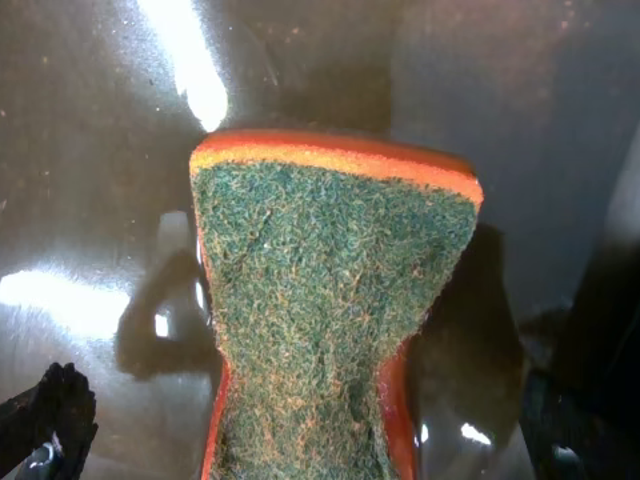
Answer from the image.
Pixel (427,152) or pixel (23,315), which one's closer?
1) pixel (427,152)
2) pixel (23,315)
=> 1) pixel (427,152)
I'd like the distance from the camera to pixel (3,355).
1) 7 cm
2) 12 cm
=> 2) 12 cm
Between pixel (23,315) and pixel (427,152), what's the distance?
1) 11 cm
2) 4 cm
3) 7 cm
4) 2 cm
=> 1) 11 cm
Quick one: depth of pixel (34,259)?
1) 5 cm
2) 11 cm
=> 2) 11 cm
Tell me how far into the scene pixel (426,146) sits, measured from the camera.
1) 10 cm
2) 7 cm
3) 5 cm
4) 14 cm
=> 1) 10 cm
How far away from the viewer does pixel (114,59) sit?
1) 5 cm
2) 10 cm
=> 2) 10 cm
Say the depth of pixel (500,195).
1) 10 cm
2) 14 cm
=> 1) 10 cm
